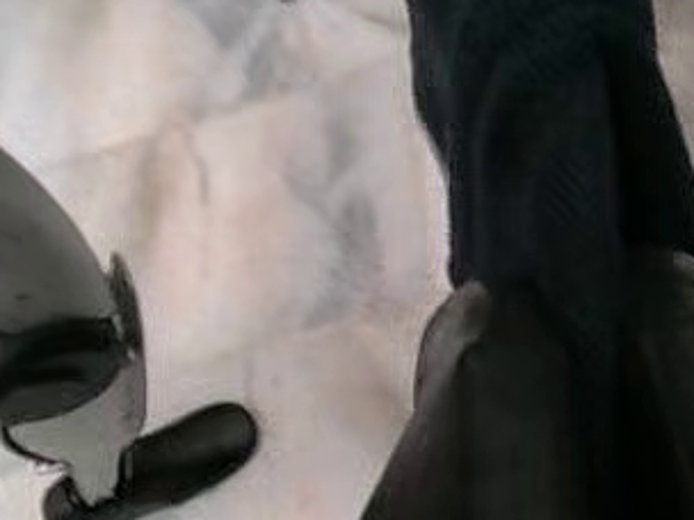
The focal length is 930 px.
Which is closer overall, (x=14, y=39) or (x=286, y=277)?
(x=286, y=277)

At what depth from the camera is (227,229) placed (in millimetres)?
899

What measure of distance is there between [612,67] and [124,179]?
0.895 m

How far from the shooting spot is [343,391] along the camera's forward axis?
31.65 inches

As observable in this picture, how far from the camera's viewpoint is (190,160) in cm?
94.0

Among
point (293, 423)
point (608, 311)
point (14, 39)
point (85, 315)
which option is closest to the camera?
point (608, 311)

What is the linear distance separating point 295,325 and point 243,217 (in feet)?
0.413

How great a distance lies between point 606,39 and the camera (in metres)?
0.083

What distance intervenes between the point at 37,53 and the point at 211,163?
0.245 metres

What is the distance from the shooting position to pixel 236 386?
32.39 inches

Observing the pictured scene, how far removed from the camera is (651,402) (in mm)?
62

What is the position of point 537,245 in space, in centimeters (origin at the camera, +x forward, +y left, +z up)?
(7.5, -1.6, 0.1)

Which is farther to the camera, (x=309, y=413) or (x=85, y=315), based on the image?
(x=309, y=413)

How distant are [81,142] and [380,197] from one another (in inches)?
12.26

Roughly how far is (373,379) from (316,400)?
5.2cm

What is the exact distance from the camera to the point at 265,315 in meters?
0.851

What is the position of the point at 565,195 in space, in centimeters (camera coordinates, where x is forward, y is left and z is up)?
(7.6, -1.8, 0.5)

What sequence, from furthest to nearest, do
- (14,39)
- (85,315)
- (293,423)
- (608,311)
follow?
(14,39)
(293,423)
(85,315)
(608,311)

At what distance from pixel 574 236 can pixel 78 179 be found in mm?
924

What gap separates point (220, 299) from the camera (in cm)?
86.6

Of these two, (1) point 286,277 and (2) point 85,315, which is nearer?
(2) point 85,315

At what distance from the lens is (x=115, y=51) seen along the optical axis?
1017 mm

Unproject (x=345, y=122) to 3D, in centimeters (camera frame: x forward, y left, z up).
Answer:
(93.1, -0.2, 13.5)
